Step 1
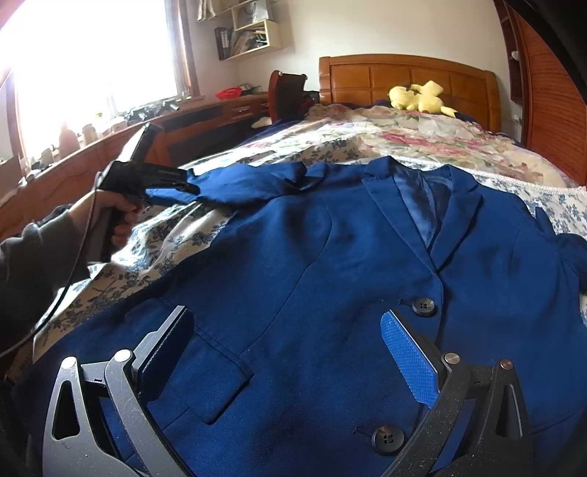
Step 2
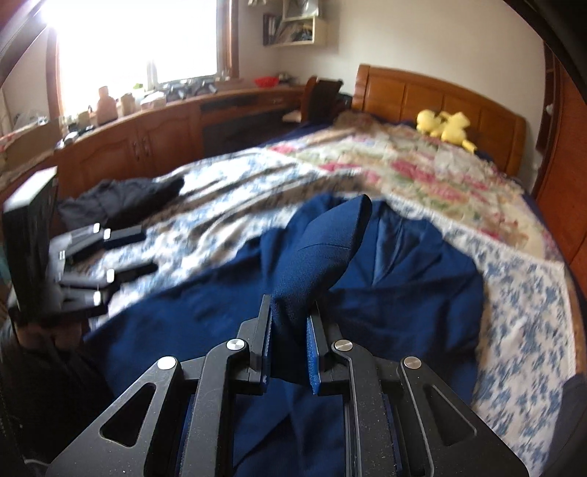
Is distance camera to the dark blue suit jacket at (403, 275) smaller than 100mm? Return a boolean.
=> False
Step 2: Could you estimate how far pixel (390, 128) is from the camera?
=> Approximately 1245mm.
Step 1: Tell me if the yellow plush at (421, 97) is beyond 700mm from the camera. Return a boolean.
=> True
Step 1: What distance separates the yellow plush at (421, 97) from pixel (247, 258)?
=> Approximately 1577mm.
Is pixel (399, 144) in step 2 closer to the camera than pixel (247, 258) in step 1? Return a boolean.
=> False
